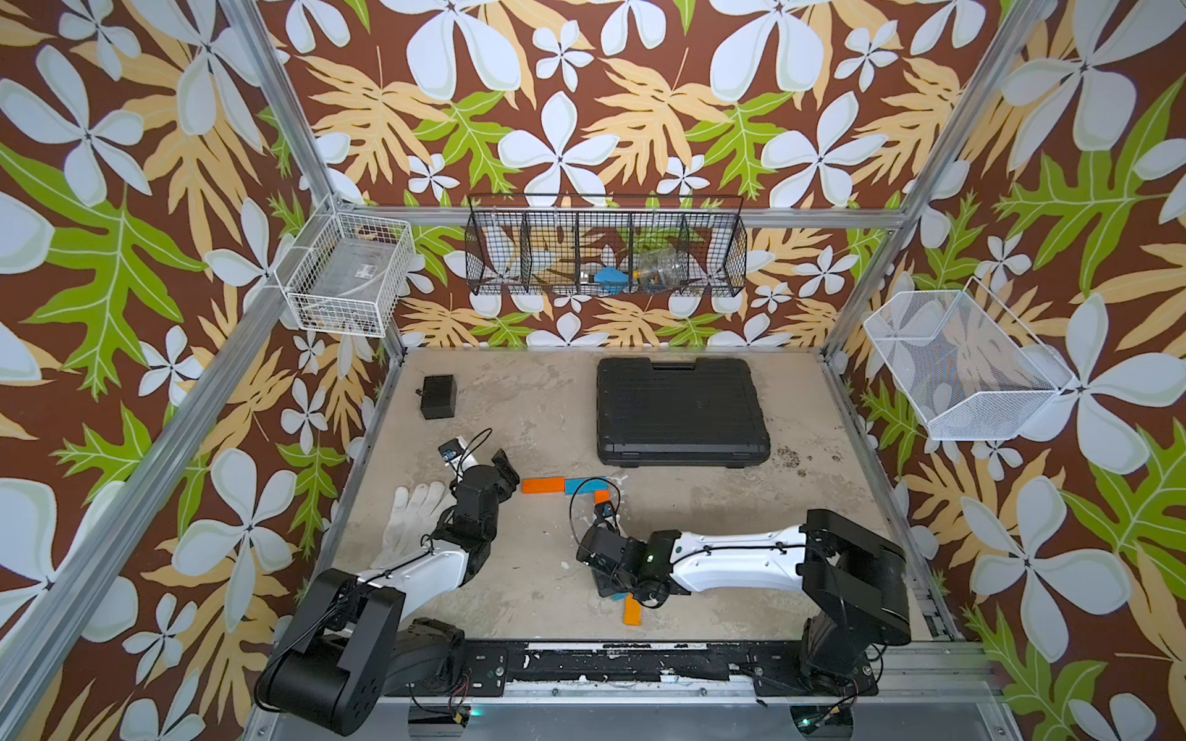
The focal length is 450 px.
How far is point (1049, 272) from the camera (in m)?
0.681
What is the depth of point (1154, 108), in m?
0.546
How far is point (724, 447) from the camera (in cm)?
95.5
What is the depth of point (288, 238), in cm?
80.8
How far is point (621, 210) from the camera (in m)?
0.938
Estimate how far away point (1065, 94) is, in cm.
65.2
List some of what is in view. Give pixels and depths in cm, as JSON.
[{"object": "black base rail", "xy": [771, 671], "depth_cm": 75.3}, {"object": "small black box", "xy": [438, 393], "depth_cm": 108.7}, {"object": "white wire basket", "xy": [343, 280], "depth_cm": 86.1}, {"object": "white mesh basket", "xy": [968, 370], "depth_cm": 81.2}, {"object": "black plastic tool case", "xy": [705, 411], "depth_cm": 100.8}, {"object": "black wire basket", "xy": [525, 244], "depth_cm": 97.8}]
